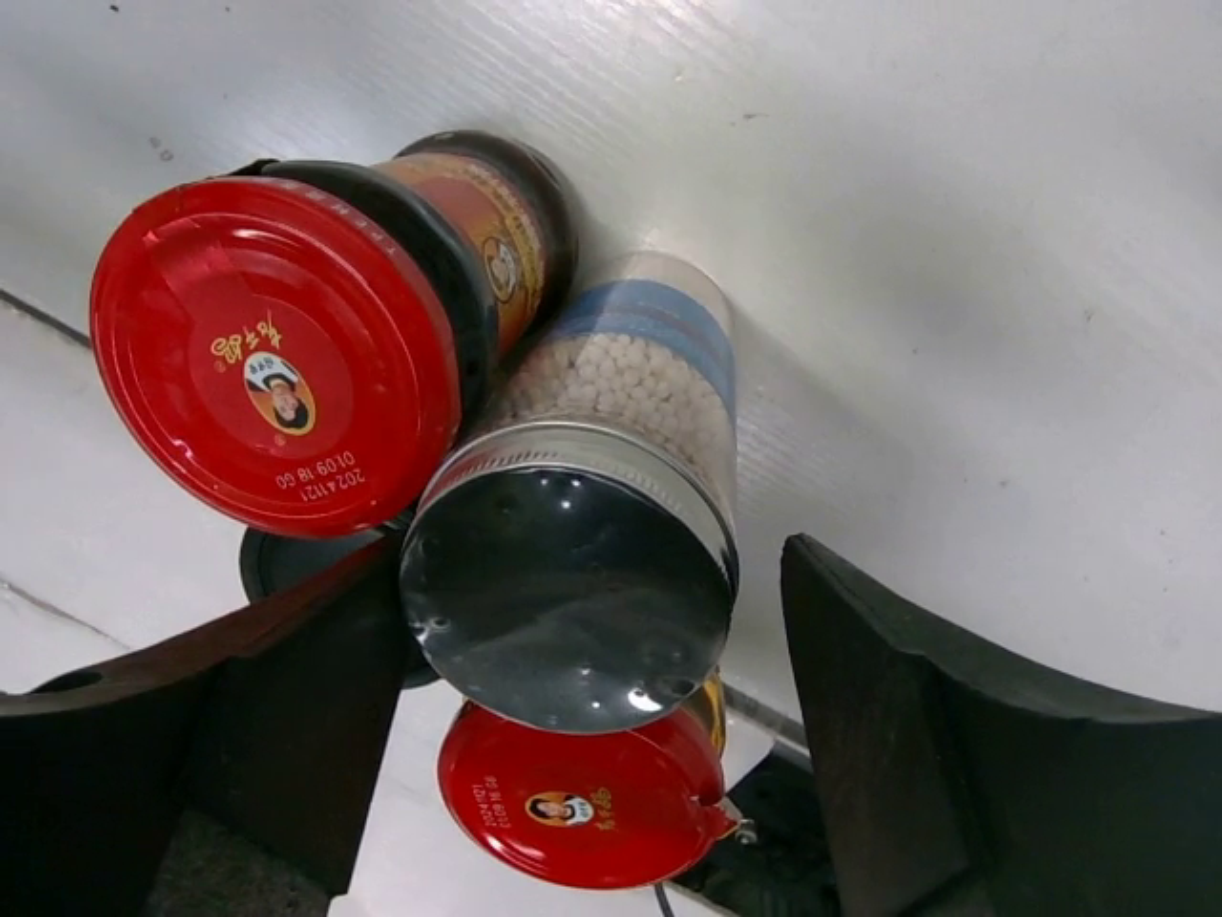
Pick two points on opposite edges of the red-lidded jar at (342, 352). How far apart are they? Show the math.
Actual size ≈ 6.5 cm
Endpoints: (315, 163), (368, 526)
Apparent size = sqrt((368 - 315)^2 + (526 - 163)^2) = 367 px
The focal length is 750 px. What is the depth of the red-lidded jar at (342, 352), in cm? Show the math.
Depth = focal length * actual size / apparent size = 750 * 6.5 / 367 = 13.3 cm
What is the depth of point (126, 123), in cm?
24.3
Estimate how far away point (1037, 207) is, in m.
0.221
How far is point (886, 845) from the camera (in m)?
0.087
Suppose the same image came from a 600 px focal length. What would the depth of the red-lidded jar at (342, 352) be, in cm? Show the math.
Depth = focal length * actual size / apparent size = 600 * 6.5 / 367 = 10.6 cm
